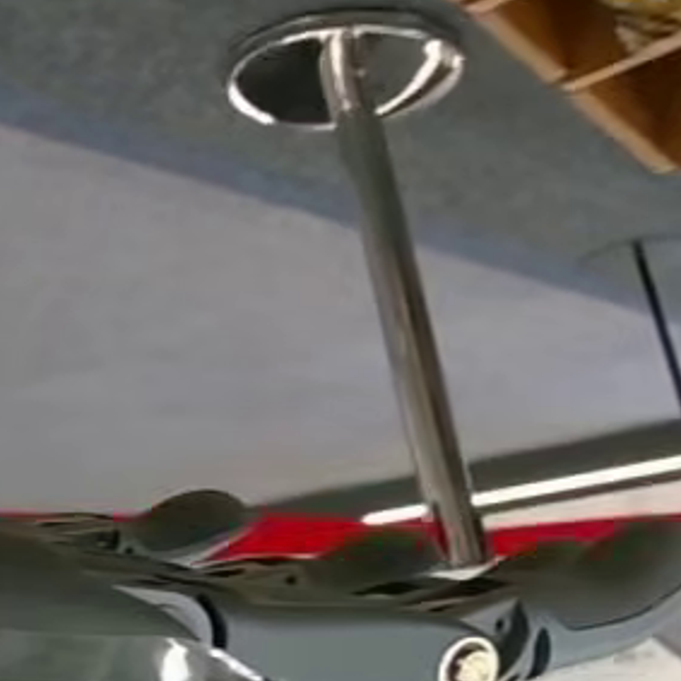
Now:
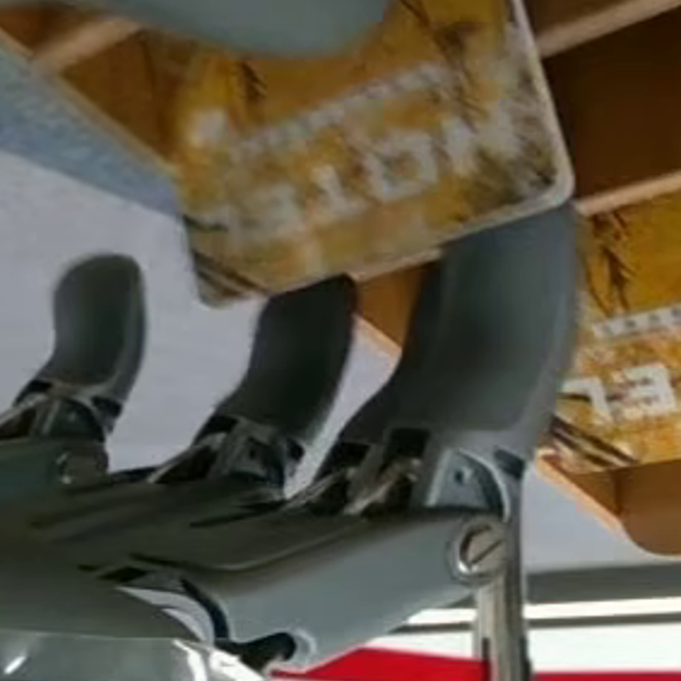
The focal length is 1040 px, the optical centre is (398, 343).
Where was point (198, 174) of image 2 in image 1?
out of view
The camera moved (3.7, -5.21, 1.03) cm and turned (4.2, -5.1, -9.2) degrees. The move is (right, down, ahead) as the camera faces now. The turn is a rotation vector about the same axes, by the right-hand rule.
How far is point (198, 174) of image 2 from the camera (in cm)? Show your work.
In image 1: out of view, so can't triangulate
Depth ~ 16.2 cm
